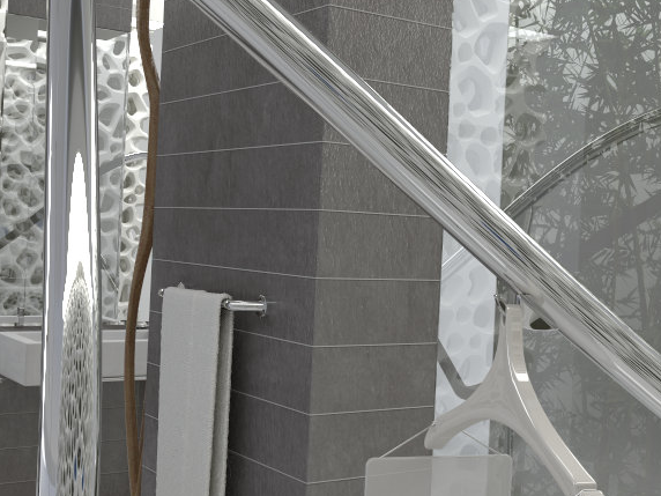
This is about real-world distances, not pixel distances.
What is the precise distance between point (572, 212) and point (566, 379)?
15.5 inches

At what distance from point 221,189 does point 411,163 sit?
132 cm

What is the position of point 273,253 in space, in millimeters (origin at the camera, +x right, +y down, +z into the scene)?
(-119, 12, 2143)

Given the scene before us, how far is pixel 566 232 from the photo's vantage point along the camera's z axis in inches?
93.4

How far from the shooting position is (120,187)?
4319 mm

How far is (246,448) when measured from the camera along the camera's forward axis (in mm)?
2212

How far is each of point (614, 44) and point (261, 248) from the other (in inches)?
39.1

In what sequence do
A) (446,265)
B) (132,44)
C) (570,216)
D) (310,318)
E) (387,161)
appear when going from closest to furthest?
(387,161) → (310,318) → (446,265) → (570,216) → (132,44)

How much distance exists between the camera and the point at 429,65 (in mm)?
2130

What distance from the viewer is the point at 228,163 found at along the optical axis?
2.33 meters

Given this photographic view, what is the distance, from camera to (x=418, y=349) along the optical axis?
2143 millimetres

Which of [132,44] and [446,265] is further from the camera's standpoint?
[132,44]

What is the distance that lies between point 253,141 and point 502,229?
1.19 m

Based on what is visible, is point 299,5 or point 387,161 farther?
point 299,5

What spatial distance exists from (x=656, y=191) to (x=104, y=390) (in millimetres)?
2490

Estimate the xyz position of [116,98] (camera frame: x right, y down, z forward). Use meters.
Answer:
(-0.89, -0.62, 4.29)

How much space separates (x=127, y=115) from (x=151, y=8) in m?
0.47

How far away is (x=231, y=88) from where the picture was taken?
2.32 m

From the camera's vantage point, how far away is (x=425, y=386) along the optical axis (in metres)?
2.16

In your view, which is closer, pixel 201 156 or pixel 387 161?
pixel 387 161

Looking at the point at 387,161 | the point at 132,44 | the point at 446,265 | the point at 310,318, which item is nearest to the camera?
the point at 387,161

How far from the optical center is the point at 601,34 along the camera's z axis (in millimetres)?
2411

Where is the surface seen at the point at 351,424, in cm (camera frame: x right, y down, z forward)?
(4, 35, 206)
